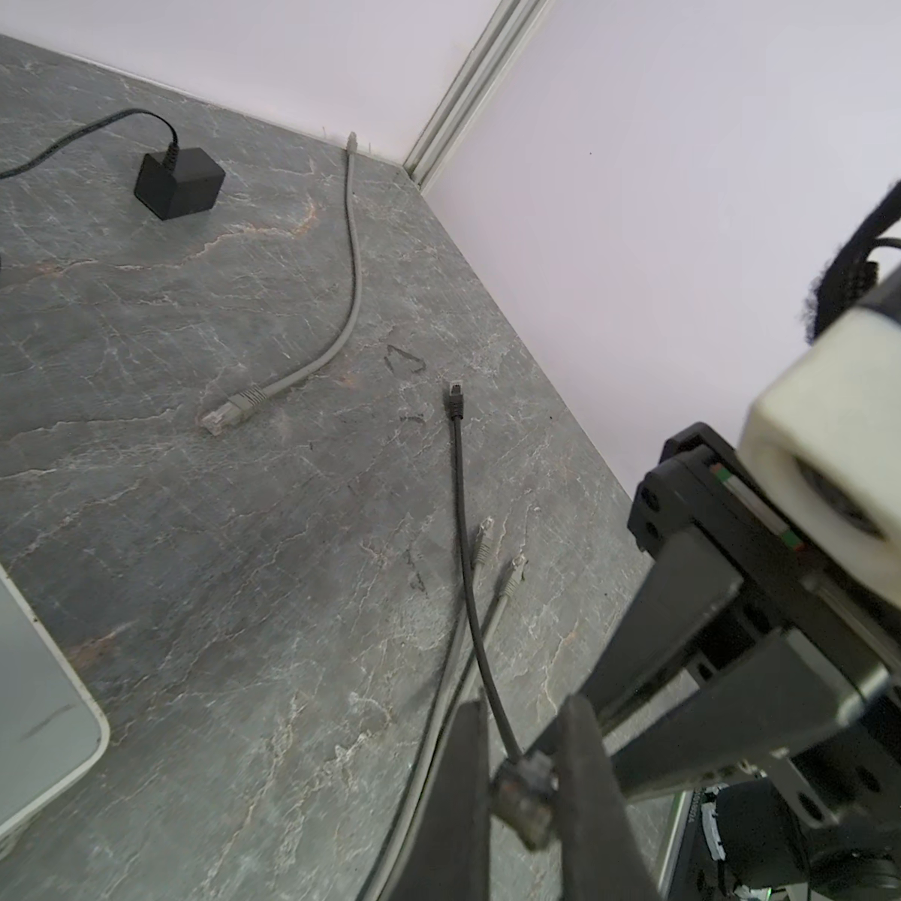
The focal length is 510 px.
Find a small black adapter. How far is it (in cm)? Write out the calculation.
Location: (179, 179)
Endpoints: (169, 219), (188, 148)
Apparent span = √((188 - 169)² + (219 - 148)²) = 73 px
Actual span ≈ 4.9 cm
Depth = focal length × actual span / apparent span = 510 × 4.9 / 73 = 34.2 cm
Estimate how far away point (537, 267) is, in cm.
72.3
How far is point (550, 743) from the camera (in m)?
0.119
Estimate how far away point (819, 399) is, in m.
0.069
